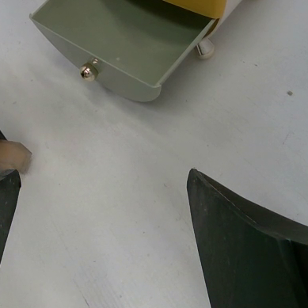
The silver knob at column 90, row 71 lies ahead of the gripper tips, along the gripper axis, by twenty-two centimetres.
To line the gripper up with the tan bottle at column 8, row 155, it needs to move thirteen centimetres to the left.
The fingertips would come level with the tan bottle at column 8, row 155 after a forward move of fifteen centimetres.
